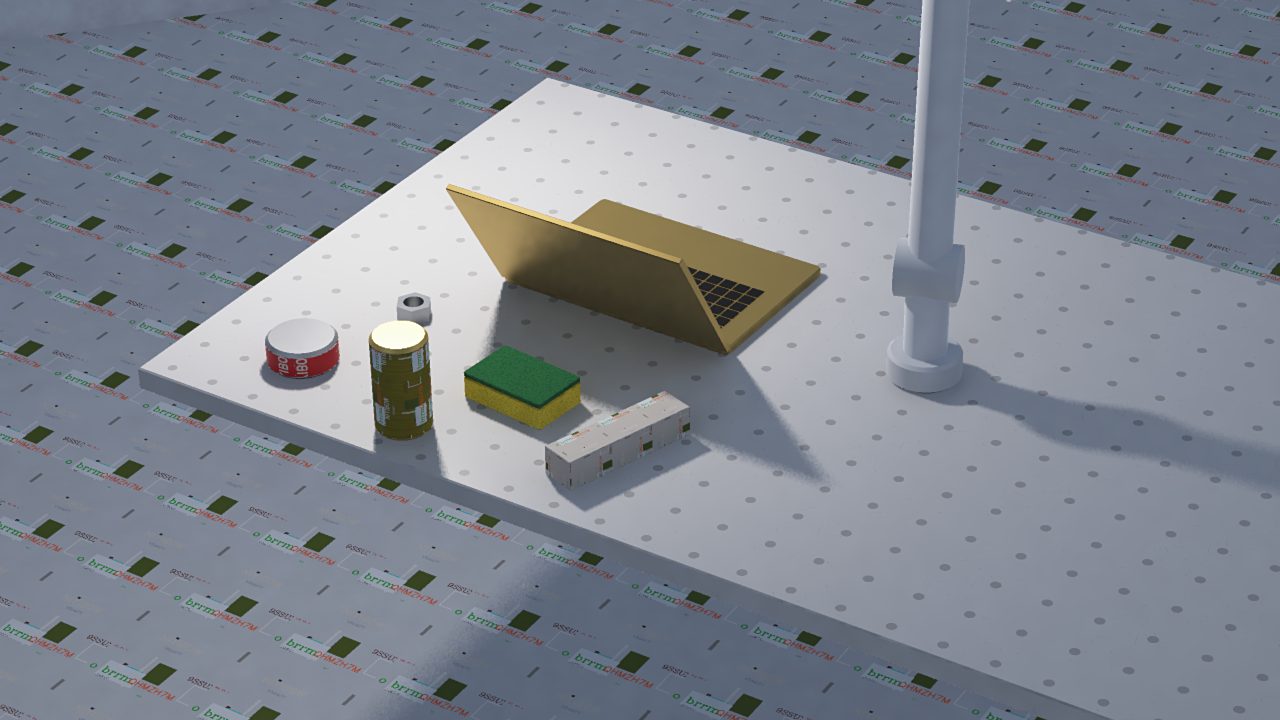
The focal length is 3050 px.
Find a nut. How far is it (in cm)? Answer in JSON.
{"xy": [414, 308], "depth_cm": 361.8}
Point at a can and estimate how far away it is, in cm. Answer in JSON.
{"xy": [302, 348], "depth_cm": 351.9}
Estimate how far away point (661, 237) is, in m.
3.768
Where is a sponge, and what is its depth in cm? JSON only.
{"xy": [522, 387], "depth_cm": 344.4}
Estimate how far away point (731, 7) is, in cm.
629.6
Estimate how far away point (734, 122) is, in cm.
587.3
